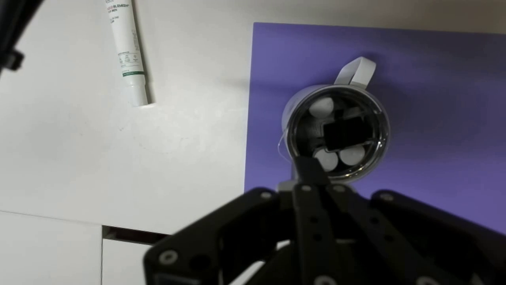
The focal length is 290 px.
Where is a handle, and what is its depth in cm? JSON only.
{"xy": [357, 71], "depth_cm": 24.8}
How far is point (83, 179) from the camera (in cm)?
37.1
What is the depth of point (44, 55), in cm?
34.0
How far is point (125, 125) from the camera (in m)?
0.354
